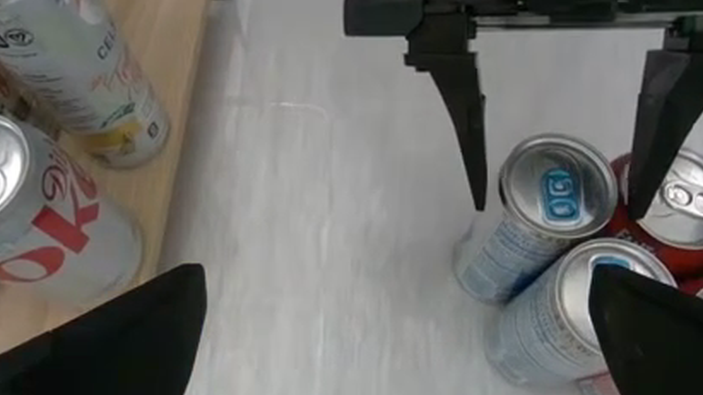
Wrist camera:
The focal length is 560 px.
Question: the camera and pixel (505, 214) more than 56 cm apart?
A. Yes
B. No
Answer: B

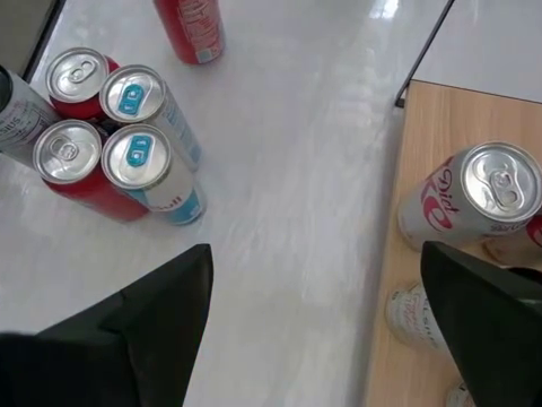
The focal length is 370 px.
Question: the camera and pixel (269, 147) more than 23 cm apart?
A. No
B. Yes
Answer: B

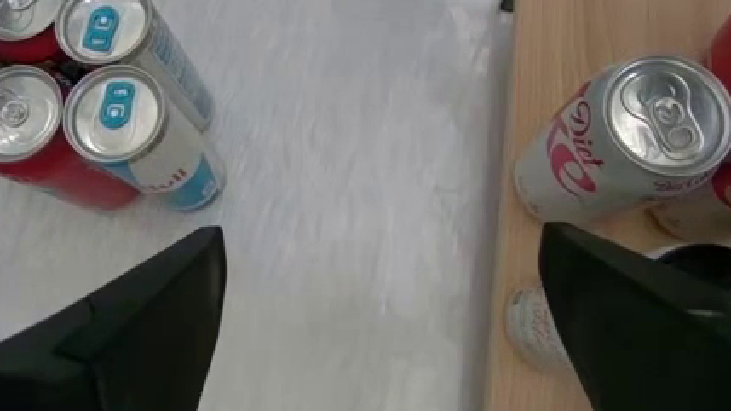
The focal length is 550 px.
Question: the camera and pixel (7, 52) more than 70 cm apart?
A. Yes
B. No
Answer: B

